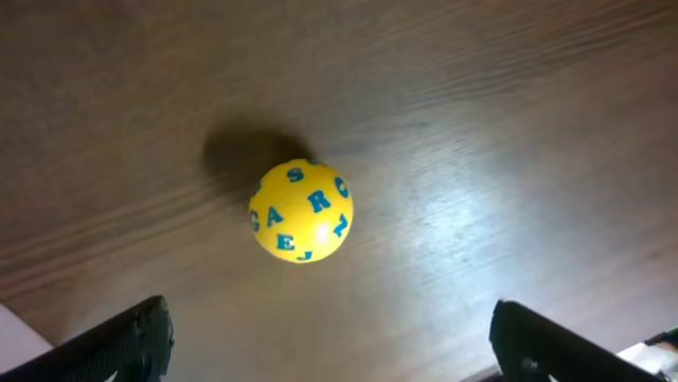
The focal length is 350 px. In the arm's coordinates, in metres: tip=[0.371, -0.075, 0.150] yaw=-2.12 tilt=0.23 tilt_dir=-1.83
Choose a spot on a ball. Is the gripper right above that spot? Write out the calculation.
Ball: at (300, 210)
Spot straight below the gripper: (295, 185)
Gap right in the picture ≈ 0.001 m
Gap up in the picture ≈ -0.012 m
Picture right, in the arm's axes = (cos(yaw), sin(yaw)) = (cos(-2.12), sin(-2.12)) = (-0.522, -0.853)
Picture up, in the arm's axes = (-sin(yaw), cos(yaw)) = (0.853, -0.522)
Move = gap right × picture right + gap up × picture up = 0.001 × (-0.522, -0.853) + (-0.012) × (0.853, -0.522) = (-0.011, 0.005) m
New position = tip + move = (0.371, -0.075) + (-0.011, 0.005) = (0.360, -0.070) m
Distance to move = √((-0.011)² + 0.005²) = 0.012 m
Lined up (within 0.02 m)? 0.012 < 0.02, so yes
